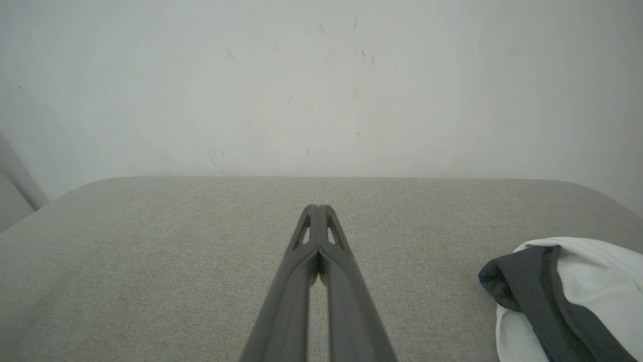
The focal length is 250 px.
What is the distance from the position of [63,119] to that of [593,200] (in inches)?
48.10

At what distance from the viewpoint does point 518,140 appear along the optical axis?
534 mm

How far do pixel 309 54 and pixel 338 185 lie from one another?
27.5cm

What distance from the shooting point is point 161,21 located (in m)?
0.50

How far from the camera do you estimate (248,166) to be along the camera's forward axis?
67.7 cm

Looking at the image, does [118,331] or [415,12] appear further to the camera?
[415,12]

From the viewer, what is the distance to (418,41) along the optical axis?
460 millimetres

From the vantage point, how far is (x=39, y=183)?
0.84 meters

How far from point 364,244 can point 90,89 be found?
2.546 feet

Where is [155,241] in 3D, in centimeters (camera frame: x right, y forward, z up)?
(-21.6, 32.4, -8.1)

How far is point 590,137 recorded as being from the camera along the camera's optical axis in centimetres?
50.7

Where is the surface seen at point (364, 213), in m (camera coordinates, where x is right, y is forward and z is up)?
(0.064, 0.357, -0.049)

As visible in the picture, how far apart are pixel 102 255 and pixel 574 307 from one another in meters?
0.49

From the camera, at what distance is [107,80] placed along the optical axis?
0.59 m

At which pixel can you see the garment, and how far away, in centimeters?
[578,297], 18.4 centimeters

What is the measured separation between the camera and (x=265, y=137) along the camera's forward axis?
0.62m

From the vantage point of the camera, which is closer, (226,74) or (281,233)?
(281,233)

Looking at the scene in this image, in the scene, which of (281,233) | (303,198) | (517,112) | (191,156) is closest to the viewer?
(281,233)
